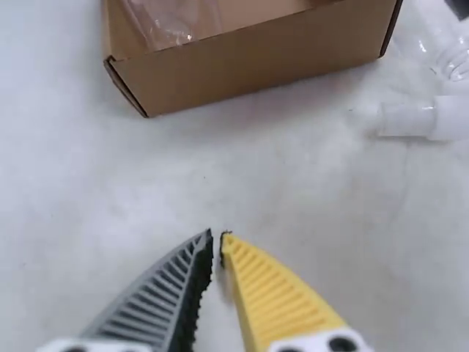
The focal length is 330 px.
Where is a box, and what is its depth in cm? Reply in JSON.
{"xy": [250, 51], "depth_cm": 18.0}
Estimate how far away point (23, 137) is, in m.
0.228
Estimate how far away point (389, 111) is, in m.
0.184
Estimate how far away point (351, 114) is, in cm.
19.6
